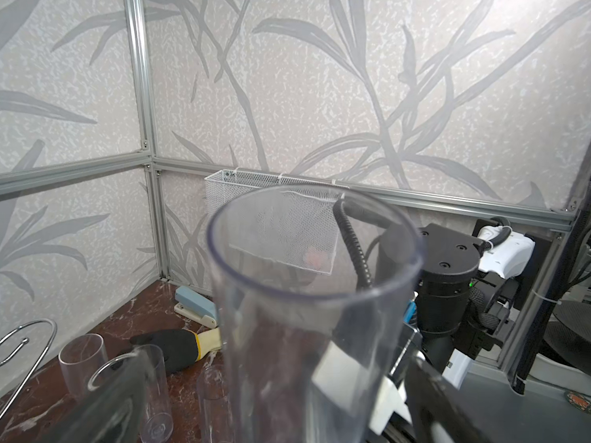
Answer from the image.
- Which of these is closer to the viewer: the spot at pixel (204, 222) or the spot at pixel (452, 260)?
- the spot at pixel (452, 260)
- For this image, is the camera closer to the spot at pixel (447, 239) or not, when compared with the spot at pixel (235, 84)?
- yes
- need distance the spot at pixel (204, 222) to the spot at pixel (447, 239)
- around 0.742 m
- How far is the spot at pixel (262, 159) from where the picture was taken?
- around 0.716 m
